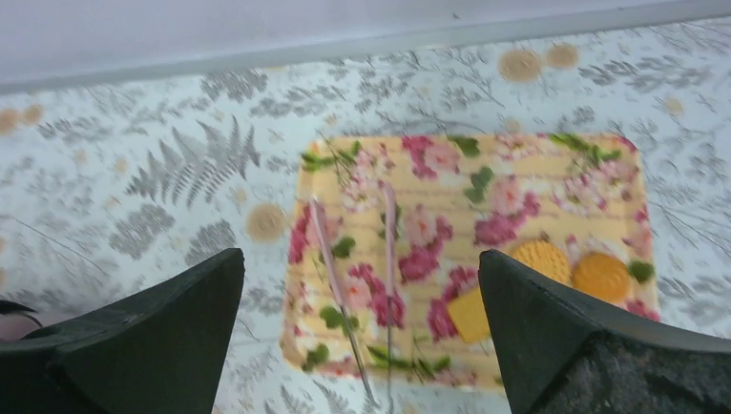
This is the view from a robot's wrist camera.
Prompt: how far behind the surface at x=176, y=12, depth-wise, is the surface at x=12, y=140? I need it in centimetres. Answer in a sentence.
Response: The surface at x=12, y=140 is 9.0 cm farther back.

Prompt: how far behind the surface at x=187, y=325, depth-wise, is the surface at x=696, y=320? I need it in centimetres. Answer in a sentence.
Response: The surface at x=696, y=320 is 21.1 cm farther back.

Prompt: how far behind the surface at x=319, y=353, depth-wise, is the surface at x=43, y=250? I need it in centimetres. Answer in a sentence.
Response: The surface at x=43, y=250 is 8.7 cm farther back.

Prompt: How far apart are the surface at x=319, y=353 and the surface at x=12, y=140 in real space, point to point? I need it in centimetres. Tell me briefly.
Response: 46.3 cm or so.

